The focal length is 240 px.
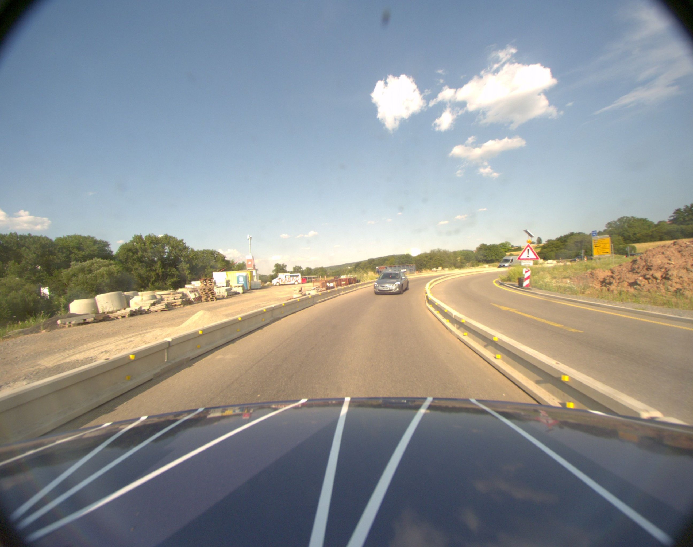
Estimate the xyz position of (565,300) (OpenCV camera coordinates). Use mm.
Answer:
(9138, 1023, 10218)

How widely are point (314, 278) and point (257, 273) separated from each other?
15464 millimetres

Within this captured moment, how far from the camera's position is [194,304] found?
17056 millimetres

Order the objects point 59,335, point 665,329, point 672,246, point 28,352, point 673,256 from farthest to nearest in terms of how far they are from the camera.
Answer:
1. point 672,246
2. point 673,256
3. point 59,335
4. point 28,352
5. point 665,329

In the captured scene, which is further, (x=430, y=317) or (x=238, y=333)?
(x=430, y=317)

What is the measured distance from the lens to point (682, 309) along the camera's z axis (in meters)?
7.88

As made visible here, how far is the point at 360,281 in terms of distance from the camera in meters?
22.6

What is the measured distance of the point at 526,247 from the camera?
50.2ft

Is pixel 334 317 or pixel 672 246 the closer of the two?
pixel 334 317

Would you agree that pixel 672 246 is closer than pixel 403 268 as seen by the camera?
Yes

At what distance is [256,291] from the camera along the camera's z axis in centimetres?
2830

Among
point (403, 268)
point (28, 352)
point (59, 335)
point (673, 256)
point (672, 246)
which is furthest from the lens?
point (403, 268)

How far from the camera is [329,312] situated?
33.4 feet

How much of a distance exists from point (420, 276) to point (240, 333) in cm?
3269

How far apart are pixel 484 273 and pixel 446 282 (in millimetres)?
18493

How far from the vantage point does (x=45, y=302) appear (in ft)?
219

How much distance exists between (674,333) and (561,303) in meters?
4.85

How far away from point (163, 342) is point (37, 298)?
100 m

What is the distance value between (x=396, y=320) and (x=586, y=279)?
18151 millimetres

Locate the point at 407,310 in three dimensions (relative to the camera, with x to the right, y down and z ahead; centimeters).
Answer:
(244, 140, 992)

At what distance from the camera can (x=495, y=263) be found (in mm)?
52667

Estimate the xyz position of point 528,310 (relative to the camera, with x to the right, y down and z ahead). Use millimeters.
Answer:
(6675, 1267, 8991)

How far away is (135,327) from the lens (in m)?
9.39
